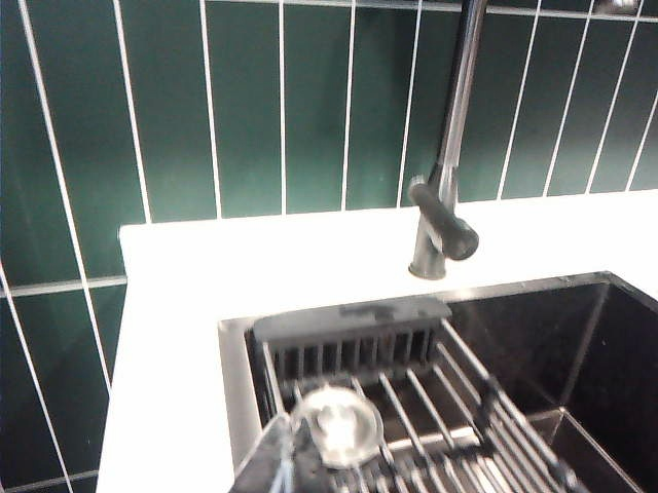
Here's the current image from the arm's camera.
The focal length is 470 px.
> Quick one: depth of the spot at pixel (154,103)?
48.0 cm
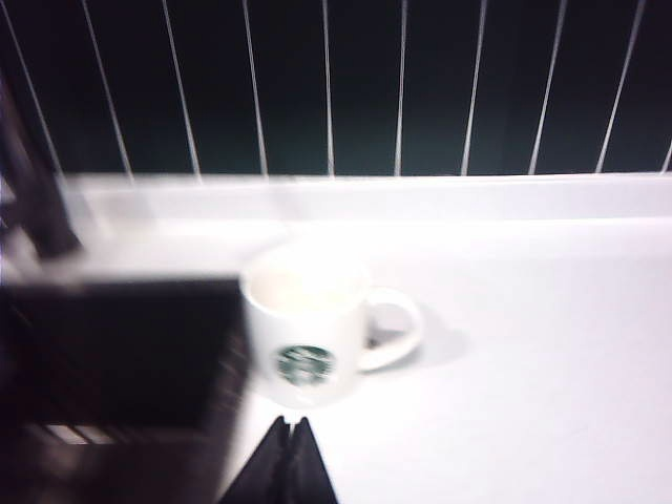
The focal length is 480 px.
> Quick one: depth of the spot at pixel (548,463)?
31.0 cm
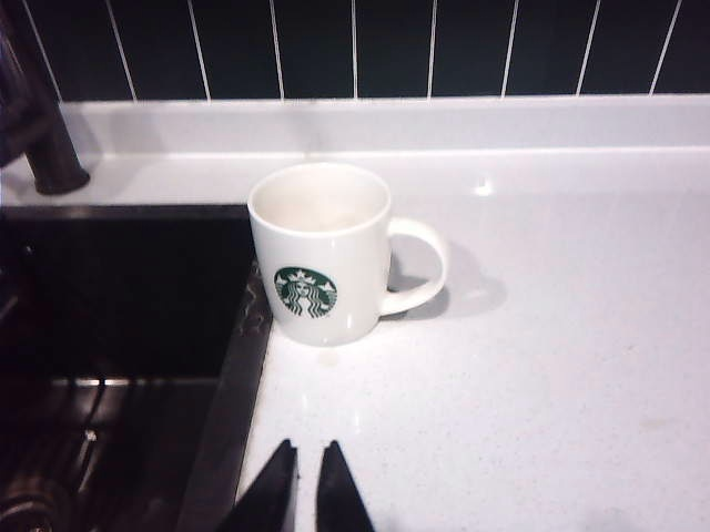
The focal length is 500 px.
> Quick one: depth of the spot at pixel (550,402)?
29.1 cm
